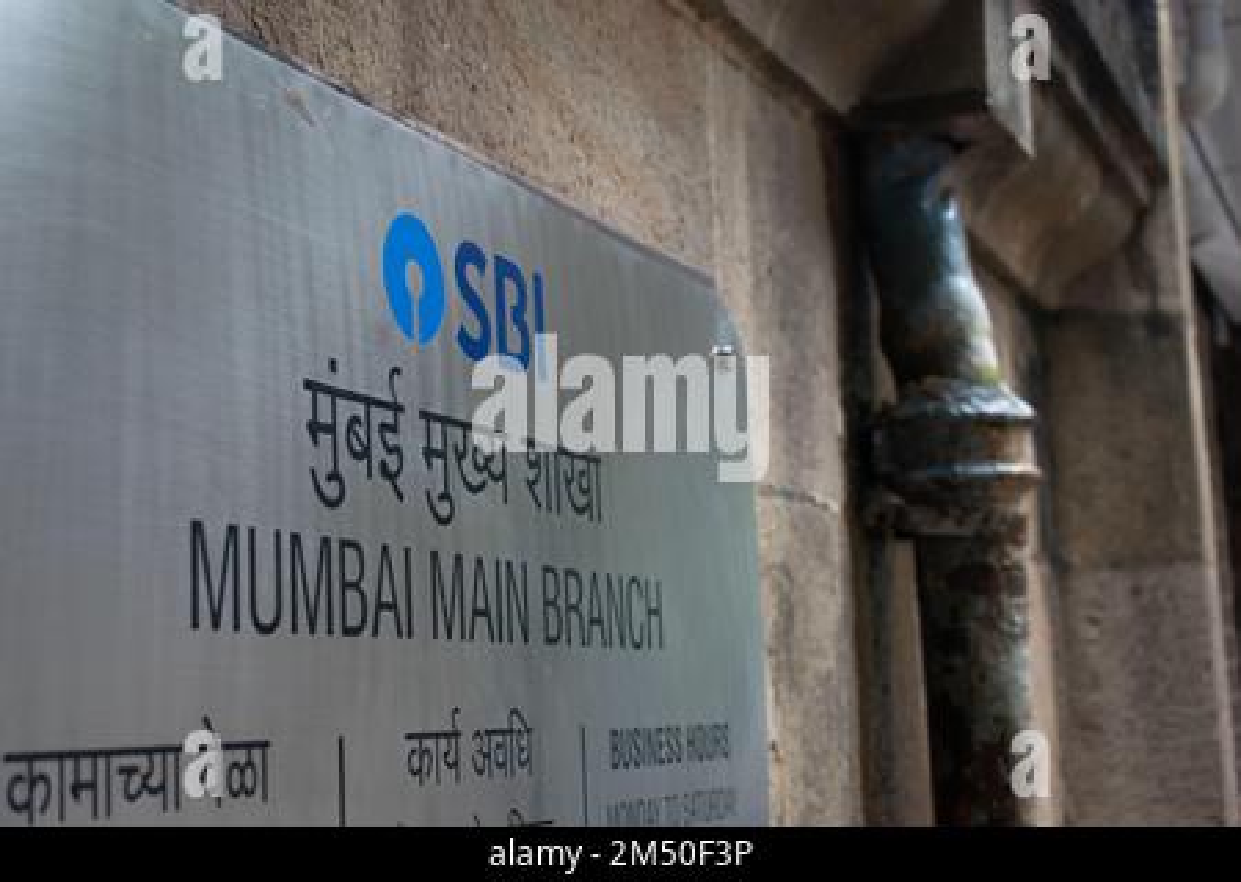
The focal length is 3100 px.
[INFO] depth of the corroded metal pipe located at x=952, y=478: 2.9 m
